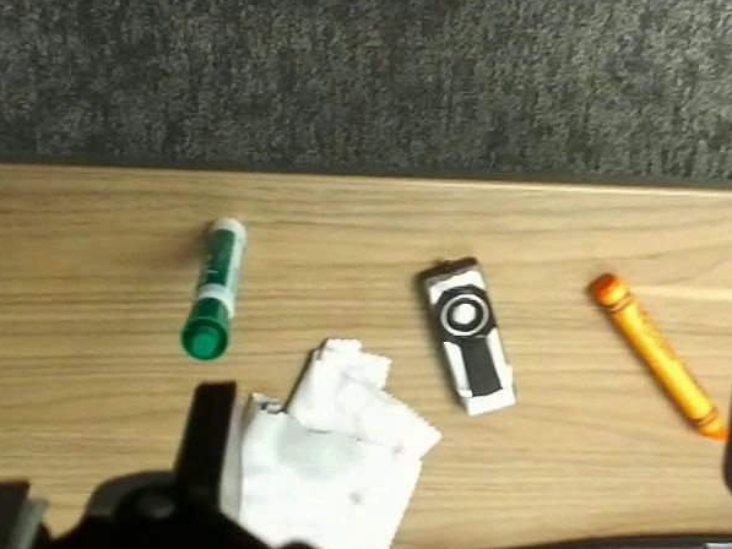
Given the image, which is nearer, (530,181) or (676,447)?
(530,181)

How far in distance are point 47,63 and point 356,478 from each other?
0.795 metres

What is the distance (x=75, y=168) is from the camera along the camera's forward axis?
41.6 cm

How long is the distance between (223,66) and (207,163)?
2.334 feet

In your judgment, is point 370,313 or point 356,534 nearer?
point 370,313

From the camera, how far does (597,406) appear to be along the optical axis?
48.0 cm

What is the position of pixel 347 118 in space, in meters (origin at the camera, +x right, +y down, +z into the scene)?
(-0.024, -0.196, 1.143)

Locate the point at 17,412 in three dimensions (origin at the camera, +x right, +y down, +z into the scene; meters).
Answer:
(-0.183, 0.072, 0.462)

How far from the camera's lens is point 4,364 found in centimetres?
45.1

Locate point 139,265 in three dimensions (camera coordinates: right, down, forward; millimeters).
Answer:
(-111, -4, 435)

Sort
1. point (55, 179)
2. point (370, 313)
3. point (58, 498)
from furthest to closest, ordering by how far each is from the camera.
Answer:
point (58, 498), point (370, 313), point (55, 179)

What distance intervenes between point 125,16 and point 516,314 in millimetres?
783

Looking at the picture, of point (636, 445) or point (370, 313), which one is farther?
point (636, 445)

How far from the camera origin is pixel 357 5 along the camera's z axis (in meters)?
1.094

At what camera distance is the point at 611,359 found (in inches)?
18.51

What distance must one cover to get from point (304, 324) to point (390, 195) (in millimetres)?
79

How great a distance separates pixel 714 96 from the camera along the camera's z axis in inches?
45.22

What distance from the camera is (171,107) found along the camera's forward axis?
43.97 inches

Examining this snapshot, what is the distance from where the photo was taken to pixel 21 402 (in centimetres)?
46.0

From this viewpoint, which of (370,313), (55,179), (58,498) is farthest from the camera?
(58,498)

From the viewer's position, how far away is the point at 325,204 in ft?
1.410

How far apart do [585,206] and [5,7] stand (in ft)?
2.805

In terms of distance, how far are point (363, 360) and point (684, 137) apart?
0.842 meters
